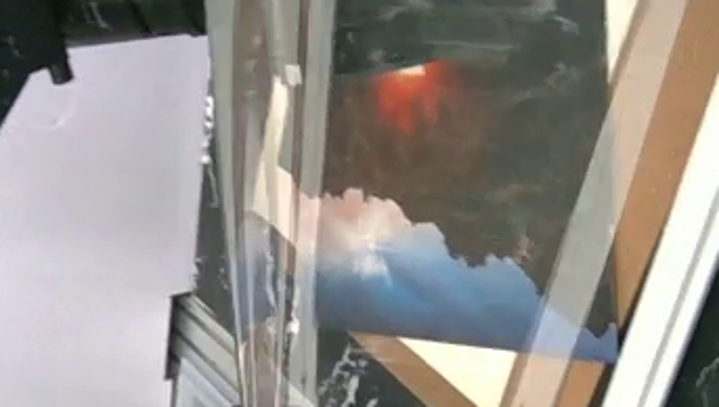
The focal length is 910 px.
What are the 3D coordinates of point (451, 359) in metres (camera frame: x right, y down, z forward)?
(0.058, 0.100, 0.575)

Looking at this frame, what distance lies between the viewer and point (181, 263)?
2.823ft

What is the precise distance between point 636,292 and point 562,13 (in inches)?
5.72

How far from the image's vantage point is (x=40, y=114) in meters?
0.729

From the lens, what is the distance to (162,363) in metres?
0.890

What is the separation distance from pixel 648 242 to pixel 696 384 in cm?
7.3

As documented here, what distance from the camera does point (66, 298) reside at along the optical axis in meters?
0.801

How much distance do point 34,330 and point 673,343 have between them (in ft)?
1.873

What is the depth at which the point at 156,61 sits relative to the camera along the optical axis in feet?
2.534

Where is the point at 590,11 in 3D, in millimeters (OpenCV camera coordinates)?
(114, -94, 474)

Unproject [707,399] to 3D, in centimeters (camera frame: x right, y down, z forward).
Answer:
(16.6, 9.4, 43.4)

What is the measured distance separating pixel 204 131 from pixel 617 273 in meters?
0.453

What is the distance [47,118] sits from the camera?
0.733 meters

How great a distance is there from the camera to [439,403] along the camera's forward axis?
587mm

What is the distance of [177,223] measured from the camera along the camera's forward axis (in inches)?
33.05

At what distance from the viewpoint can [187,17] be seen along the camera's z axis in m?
0.404

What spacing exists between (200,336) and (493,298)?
1.303 ft
